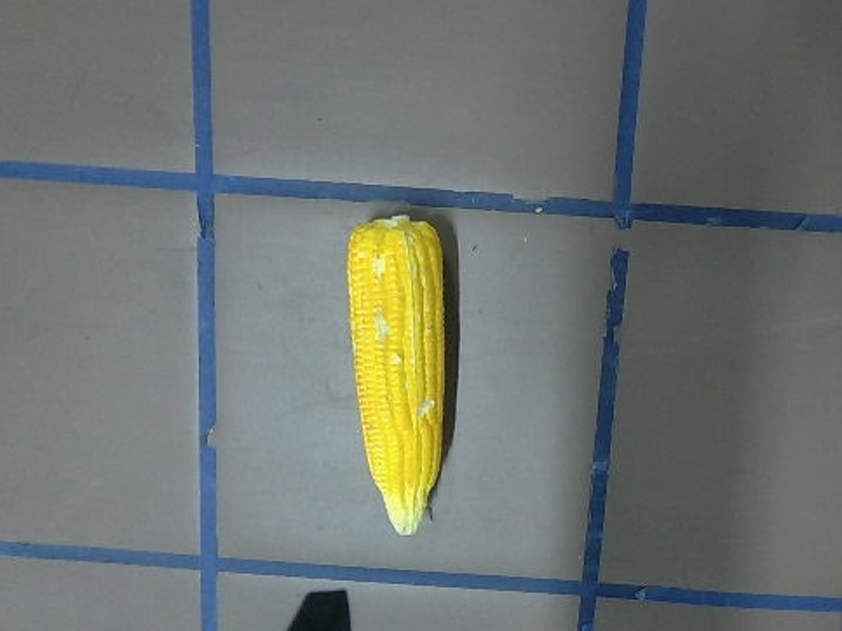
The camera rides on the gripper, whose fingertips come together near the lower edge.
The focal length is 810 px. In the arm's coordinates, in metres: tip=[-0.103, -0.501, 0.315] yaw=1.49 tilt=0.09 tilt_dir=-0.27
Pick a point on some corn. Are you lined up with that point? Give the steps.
Corn: at (396, 312)
Spot straight below the gripper: (558, 308)
Error right in the picture ≈ -0.086 m
Error up in the picture ≈ 0.008 m
Picture right, in the arm's axes = (cos(yaw), sin(yaw)) = (cos(1.49), sin(1.49)) = (0.081, 0.997)
Picture up, in the arm's axes = (-sin(yaw), cos(yaw)) = (-0.997, 0.081)
Move = error right * picture right + error up * picture up = -0.086 * (0.081, 0.997) + 0.008 * (-0.997, 0.081) = (-0.015, -0.085) m
New position = tip + move = (-0.103, -0.501) + (-0.015, -0.085) = (-0.118, -0.586) m
Length of the move = sqrt((-0.015)^2 + (-0.085)^2) = 0.086 m
Lined up (within 0.02 m)? 0.086 >= 0.02, so no
